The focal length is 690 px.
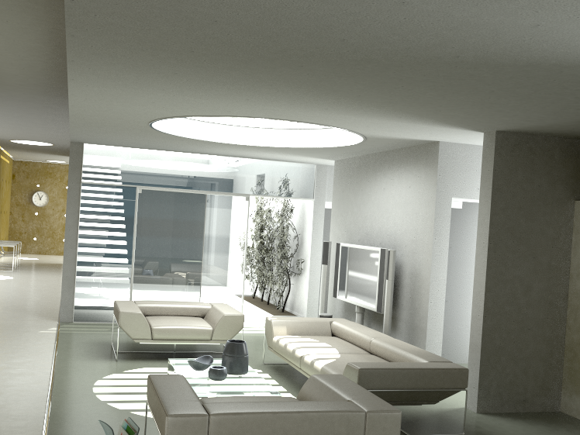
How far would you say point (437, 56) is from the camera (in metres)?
3.97

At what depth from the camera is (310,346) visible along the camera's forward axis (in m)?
7.17

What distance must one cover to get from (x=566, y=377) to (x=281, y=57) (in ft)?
15.0

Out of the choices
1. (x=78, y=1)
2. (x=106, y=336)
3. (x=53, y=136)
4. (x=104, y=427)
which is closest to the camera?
(x=78, y=1)

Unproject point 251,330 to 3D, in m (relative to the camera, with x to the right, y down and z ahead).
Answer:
(-0.59, 1.75, 10.58)

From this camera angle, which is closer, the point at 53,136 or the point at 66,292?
the point at 66,292

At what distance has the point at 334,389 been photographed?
4734mm

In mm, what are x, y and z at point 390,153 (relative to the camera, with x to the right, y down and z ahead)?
(1268, -803, 8747)

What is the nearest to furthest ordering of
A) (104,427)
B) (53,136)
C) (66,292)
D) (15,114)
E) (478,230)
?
1. (104,427)
2. (478,230)
3. (66,292)
4. (15,114)
5. (53,136)

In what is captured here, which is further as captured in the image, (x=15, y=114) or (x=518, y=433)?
(x=15, y=114)

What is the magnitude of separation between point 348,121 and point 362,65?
7.53 feet

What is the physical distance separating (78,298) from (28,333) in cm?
123

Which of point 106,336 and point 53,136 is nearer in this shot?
point 106,336

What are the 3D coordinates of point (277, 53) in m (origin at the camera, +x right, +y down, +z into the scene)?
(-0.07, -0.97, 4.12)

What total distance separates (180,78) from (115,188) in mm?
5714

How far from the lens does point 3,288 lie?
541 inches

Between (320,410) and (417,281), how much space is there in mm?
3944

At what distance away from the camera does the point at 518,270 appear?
6693 millimetres

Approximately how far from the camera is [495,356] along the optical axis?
6629 millimetres

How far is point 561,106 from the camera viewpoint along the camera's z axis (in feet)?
17.1

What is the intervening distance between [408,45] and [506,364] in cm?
402

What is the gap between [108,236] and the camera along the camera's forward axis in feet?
34.1

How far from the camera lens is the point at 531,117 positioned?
5.77m
